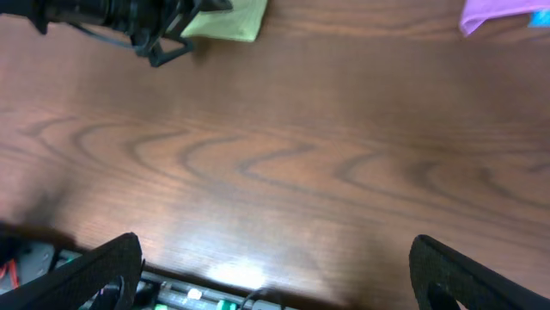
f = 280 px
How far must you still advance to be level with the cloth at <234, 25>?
43.1 cm

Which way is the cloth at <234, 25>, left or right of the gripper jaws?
left

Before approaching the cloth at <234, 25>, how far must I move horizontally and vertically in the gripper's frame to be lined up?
left by 6.6 cm and up by 7.3 cm

